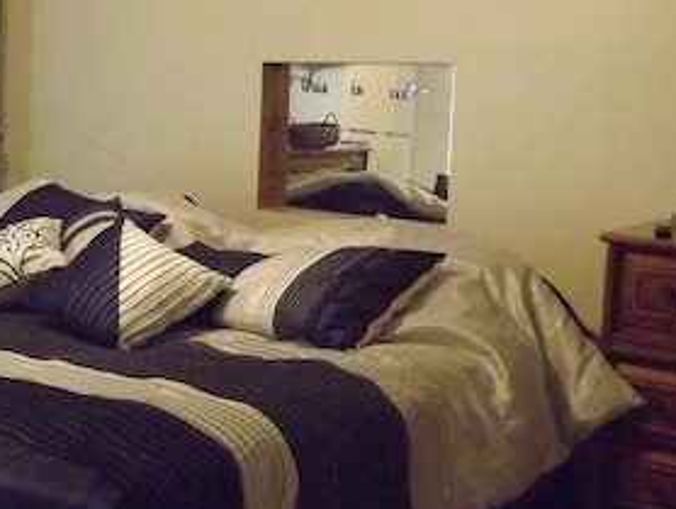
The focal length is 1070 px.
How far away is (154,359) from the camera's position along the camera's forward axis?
2.40 metres

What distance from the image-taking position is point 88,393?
6.69ft

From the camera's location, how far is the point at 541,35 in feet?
10.2

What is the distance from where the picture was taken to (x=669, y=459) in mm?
2693

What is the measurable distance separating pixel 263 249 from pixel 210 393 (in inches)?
40.6

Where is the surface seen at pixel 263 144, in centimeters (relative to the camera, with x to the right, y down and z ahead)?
(-26, -38, 372)

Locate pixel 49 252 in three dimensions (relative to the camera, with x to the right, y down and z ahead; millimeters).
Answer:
(-797, -5, 2907)

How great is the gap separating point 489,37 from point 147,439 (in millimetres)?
1851

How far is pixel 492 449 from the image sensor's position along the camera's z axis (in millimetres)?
2469

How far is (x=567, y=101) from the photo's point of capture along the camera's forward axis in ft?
10.2

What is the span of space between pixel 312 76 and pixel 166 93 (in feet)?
2.07

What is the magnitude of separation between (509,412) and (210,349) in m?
0.69

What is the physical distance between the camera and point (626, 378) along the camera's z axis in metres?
2.72

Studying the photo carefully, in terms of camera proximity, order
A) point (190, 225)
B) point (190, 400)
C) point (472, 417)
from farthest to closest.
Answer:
point (190, 225) → point (472, 417) → point (190, 400)

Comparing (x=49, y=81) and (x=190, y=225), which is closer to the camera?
(x=190, y=225)

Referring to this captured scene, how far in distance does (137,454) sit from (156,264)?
101cm

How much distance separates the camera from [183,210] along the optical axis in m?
3.34

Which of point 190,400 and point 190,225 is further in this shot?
point 190,225

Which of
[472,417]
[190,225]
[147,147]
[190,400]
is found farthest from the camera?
[147,147]

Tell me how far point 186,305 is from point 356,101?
1138mm

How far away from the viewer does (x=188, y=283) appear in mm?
2698

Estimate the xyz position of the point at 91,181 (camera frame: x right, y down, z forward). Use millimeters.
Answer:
(-987, -291, 4213)

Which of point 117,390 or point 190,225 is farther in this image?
point 190,225
